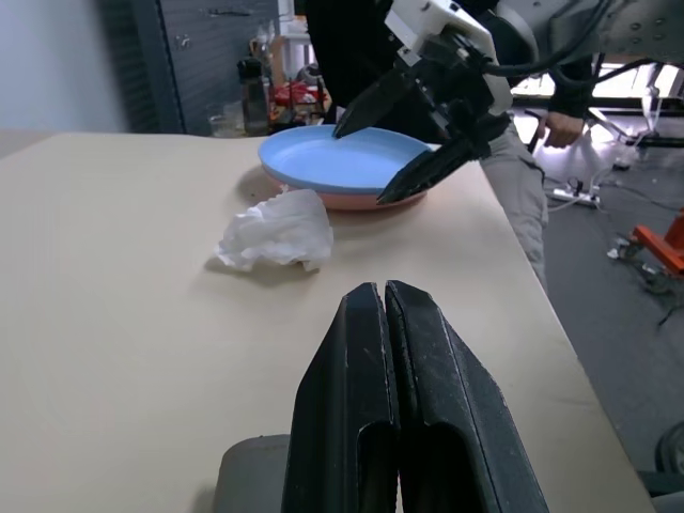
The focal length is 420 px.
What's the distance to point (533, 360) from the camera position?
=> 9.6 inches.
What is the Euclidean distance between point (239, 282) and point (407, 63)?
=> 7.8 inches.
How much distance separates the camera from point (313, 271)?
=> 12.5 inches.
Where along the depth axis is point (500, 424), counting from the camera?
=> 2.4 inches.
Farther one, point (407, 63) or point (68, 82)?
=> Point (68, 82).
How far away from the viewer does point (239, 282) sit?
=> 12.0 inches.
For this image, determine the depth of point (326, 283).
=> 12.0 inches.
